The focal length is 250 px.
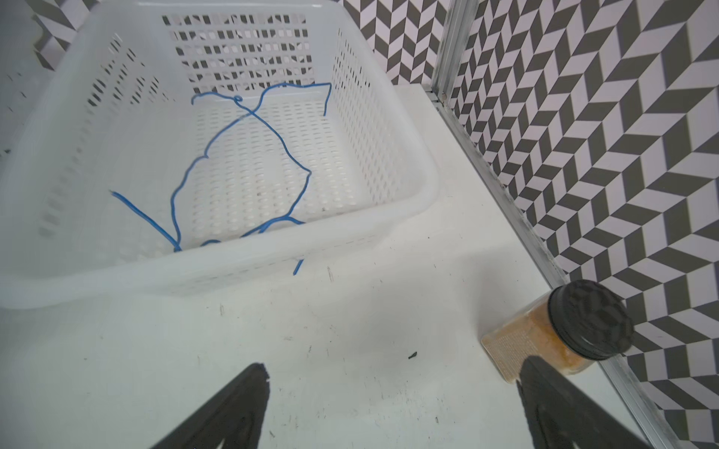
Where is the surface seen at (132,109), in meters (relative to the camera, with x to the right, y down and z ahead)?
(-0.286, -0.133, 0.292)

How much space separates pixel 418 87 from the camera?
486 millimetres

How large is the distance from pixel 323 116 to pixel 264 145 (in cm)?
10.5

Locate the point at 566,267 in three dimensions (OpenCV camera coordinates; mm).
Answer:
(250, 45, 330)

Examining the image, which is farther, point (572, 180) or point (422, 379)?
point (572, 180)

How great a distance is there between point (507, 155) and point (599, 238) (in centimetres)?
16.2

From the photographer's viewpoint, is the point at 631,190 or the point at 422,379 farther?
the point at 631,190

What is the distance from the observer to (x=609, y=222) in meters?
0.28

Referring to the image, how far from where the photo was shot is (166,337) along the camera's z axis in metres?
0.23

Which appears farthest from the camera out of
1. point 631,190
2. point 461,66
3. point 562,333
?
point 461,66

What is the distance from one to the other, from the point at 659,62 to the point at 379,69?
24.7cm

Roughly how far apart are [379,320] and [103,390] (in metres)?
0.23

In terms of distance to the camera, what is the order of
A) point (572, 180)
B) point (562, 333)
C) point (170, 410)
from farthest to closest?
point (572, 180) → point (170, 410) → point (562, 333)

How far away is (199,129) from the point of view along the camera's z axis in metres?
0.35

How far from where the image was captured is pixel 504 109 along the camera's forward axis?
379 millimetres

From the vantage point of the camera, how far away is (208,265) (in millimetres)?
162

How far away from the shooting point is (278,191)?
1.050 ft

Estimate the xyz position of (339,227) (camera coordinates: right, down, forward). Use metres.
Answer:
(-0.027, -0.002, 0.184)

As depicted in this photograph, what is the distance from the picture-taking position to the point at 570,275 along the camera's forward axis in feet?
1.07

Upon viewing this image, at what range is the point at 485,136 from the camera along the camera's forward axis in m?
0.42

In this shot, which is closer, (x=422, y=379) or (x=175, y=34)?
(x=422, y=379)

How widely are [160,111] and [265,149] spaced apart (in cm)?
14.3
